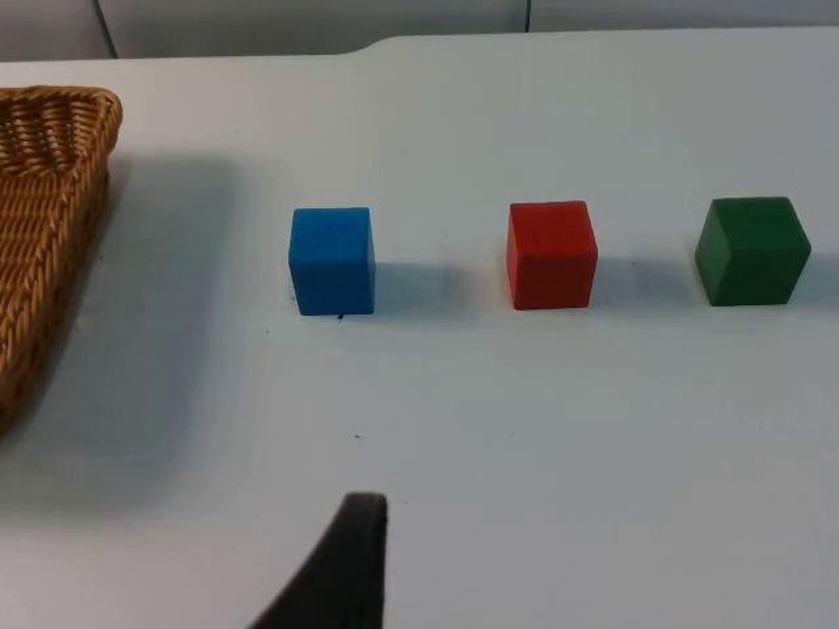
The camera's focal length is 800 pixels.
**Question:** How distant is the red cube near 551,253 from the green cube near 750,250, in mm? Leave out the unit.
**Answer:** 120

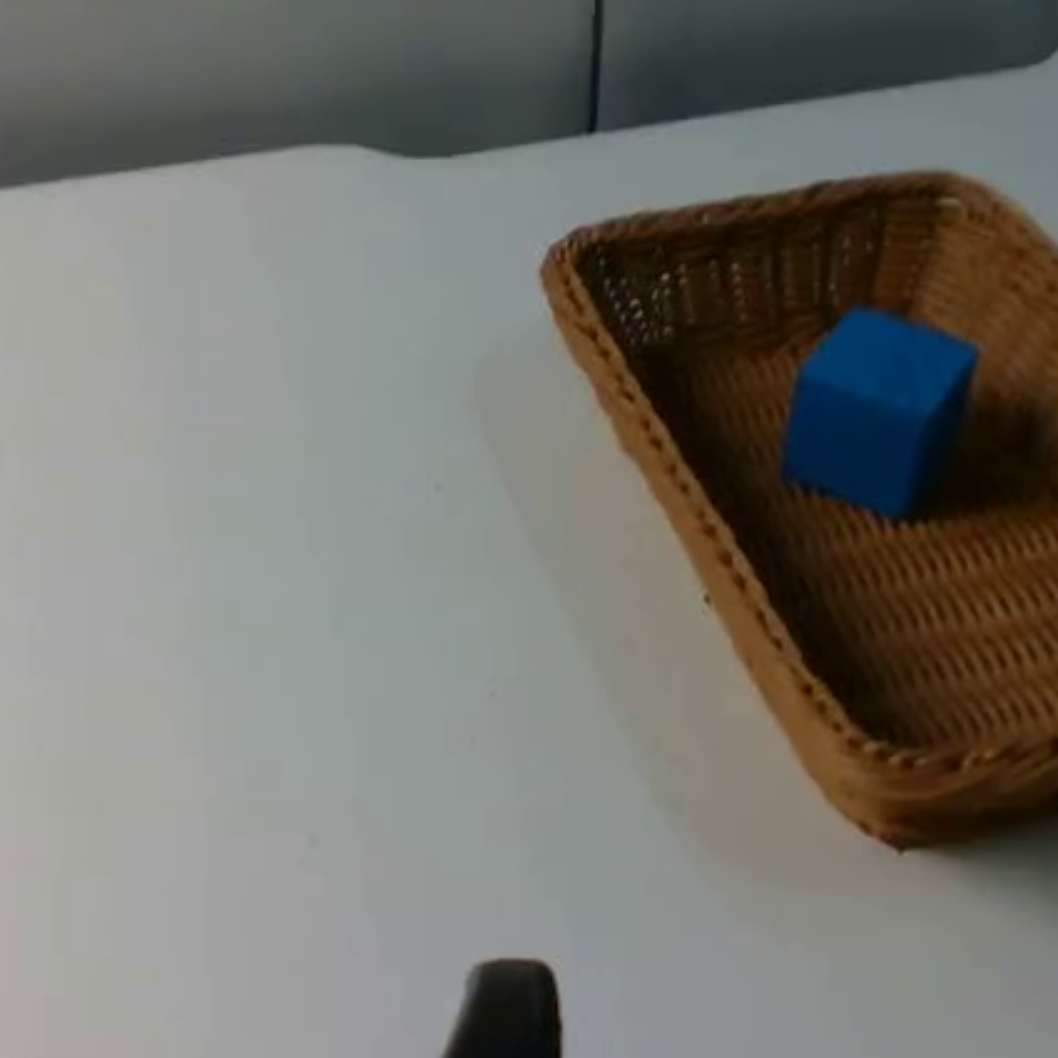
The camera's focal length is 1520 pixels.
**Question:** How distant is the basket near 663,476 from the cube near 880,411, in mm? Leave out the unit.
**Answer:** 90

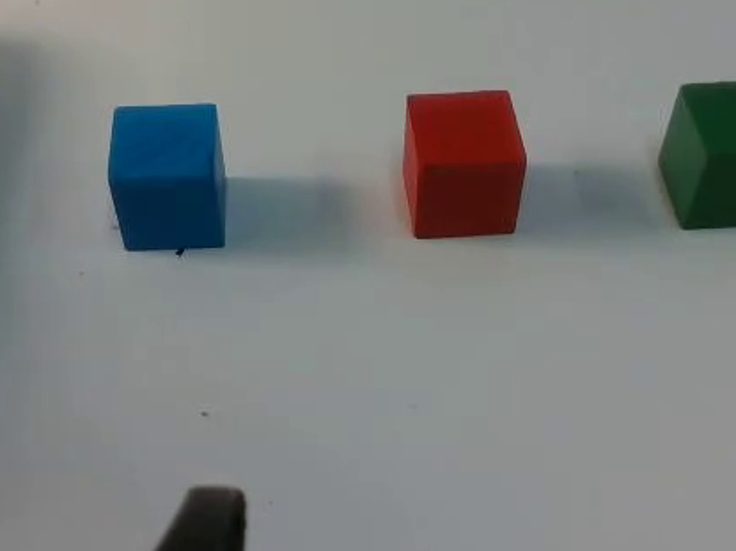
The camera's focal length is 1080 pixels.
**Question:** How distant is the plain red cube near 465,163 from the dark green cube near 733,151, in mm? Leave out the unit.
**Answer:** 119

